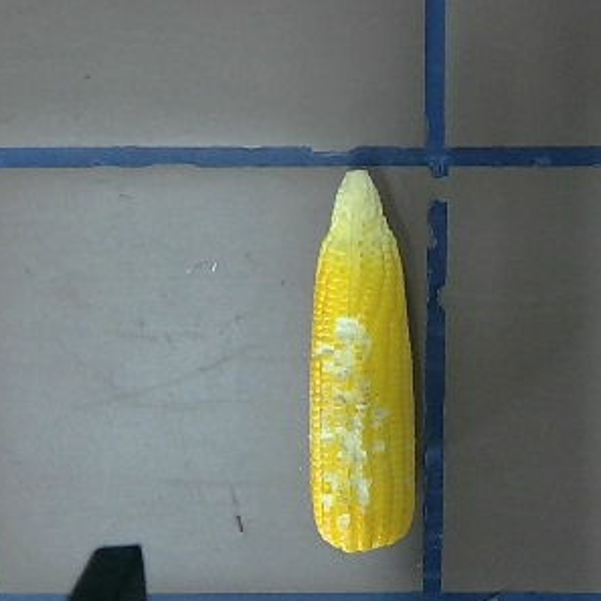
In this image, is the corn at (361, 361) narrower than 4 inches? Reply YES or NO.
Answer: YES
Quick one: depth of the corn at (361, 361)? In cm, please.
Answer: 44.3
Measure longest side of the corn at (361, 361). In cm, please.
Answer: 18.2
